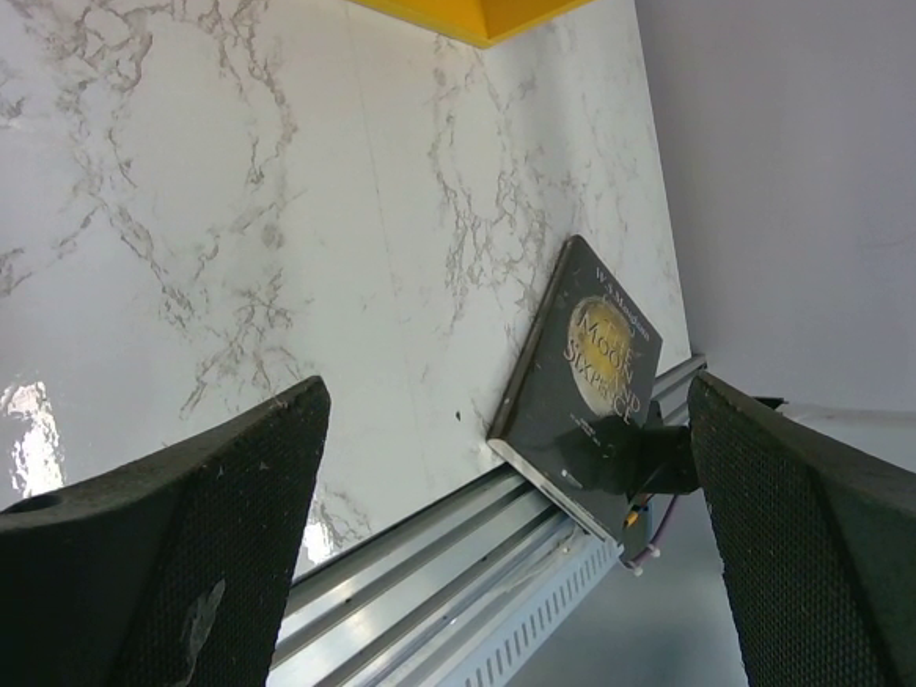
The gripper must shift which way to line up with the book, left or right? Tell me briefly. From what I can see, right.
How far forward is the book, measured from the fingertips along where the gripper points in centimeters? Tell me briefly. Roughly 16.3 centimeters.
